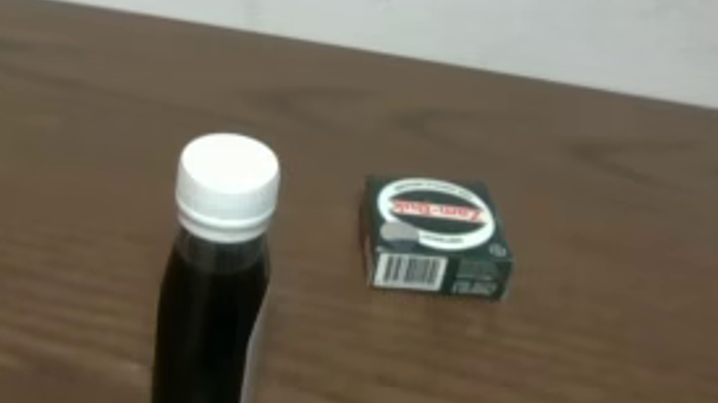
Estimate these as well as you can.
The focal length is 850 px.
Query: Can you estimate how wide the dark green Zam-Buk box actually is?
Result: 6.5 cm
Query: I want to know how far the dark green Zam-Buk box is from the camera.
Result: 38.1 cm
